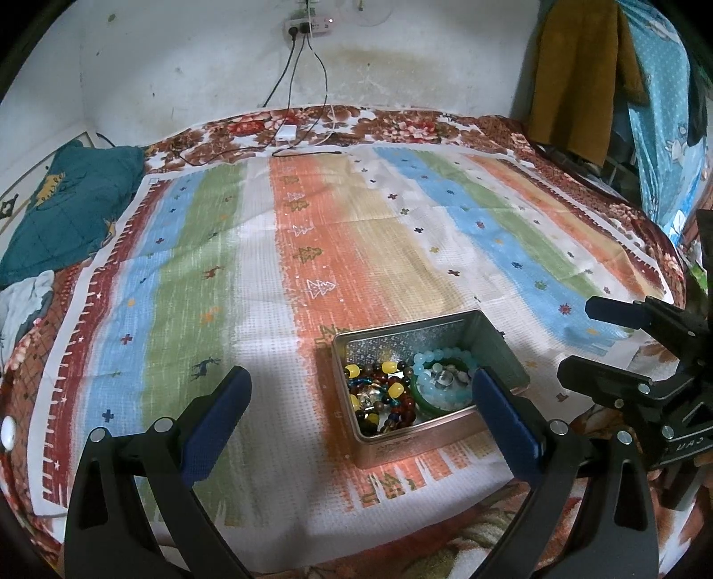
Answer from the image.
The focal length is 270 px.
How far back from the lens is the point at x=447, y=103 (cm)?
I'd say 102.2 cm.
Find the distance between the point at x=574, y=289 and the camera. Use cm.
Somewhere near 37.0 cm.
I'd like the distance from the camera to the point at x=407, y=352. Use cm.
It's roughly 25.3 cm from the lens.
